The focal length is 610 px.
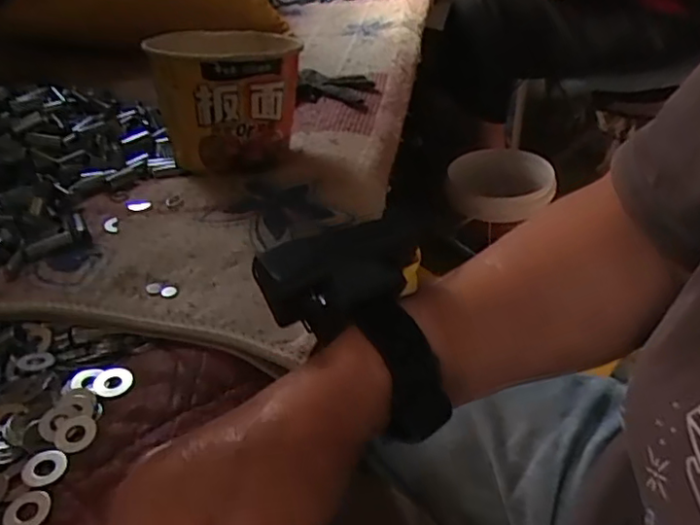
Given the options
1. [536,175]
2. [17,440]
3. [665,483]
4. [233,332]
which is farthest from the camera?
[536,175]

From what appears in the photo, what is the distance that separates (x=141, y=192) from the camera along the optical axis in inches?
21.65

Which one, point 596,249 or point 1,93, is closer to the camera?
point 596,249

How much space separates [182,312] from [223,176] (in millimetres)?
194

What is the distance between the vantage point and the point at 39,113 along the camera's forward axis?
61.1cm

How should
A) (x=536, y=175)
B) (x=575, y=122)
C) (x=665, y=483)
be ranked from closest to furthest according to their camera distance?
1. (x=665, y=483)
2. (x=536, y=175)
3. (x=575, y=122)

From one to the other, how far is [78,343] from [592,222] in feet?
1.04

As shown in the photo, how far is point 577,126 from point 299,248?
53.56 inches

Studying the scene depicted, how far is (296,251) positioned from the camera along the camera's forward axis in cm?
25.4

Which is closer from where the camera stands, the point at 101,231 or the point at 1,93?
the point at 101,231

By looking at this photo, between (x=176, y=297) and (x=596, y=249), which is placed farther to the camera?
(x=176, y=297)

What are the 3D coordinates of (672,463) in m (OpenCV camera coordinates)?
(0.106, 0.066, 0.199)

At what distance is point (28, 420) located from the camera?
1.103 feet

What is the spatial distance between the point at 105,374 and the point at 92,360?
0.073 ft

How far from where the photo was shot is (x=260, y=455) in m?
0.21

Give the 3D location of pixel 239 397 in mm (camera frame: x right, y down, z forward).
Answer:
(-65, 80, 359)

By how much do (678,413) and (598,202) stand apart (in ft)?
0.44

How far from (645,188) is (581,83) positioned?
3.502 ft

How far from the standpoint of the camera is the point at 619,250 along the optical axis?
11.33 inches

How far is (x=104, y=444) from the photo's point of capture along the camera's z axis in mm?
323

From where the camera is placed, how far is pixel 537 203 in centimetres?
111.0

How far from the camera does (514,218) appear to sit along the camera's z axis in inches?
43.34

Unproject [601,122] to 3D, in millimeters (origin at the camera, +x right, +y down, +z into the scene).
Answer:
(562, -312, 1356)
